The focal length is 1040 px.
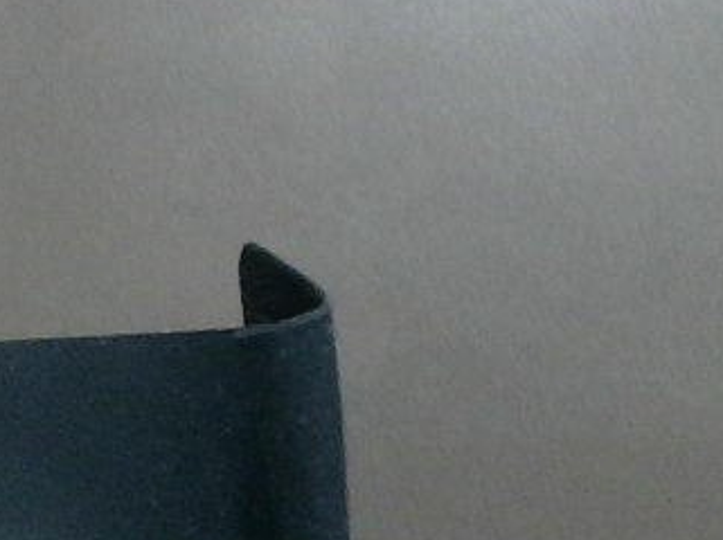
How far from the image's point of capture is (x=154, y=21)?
225mm

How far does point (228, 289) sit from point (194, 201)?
0.067ft

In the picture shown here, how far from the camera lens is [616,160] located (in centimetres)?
21.6

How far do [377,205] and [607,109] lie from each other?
0.165ft

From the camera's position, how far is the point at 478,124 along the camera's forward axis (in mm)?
219

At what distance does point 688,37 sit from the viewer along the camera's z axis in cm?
21.6

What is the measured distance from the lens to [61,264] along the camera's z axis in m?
0.225

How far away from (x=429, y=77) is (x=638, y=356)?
2.74 inches

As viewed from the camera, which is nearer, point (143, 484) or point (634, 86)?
point (143, 484)

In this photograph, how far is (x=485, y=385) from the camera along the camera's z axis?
0.711ft

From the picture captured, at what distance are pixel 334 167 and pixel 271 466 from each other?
0.335 feet

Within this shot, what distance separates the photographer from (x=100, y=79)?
22.6 centimetres

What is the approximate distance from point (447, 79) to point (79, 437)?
12.3 centimetres

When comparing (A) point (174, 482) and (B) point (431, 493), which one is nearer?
(A) point (174, 482)

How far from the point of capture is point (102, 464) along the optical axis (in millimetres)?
126

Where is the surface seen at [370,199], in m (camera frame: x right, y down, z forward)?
(0.002, -0.015, 0.220)

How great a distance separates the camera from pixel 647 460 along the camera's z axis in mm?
214

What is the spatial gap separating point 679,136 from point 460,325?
0.058 metres

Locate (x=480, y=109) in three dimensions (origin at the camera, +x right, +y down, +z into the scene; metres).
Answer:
(0.025, -0.034, 0.219)

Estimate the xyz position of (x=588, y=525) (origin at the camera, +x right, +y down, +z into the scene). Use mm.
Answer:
(43, 49, 214)

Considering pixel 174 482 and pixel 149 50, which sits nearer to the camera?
pixel 174 482
